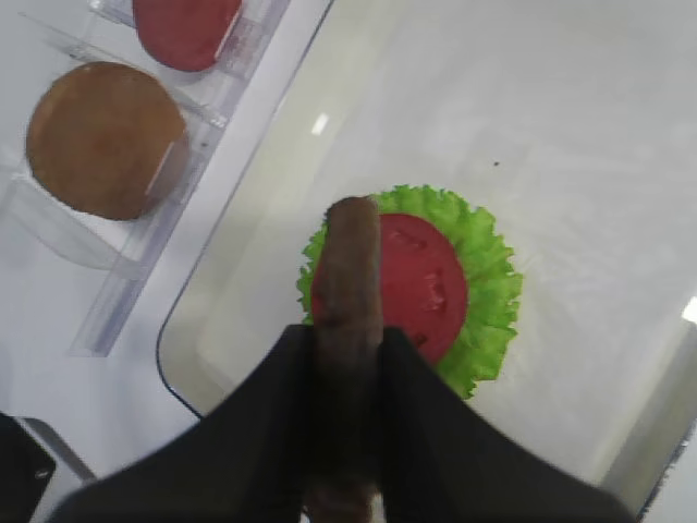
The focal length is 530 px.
What's the z-distance of the patty at <351, 274> from the camera in mm?
Answer: ~113mm
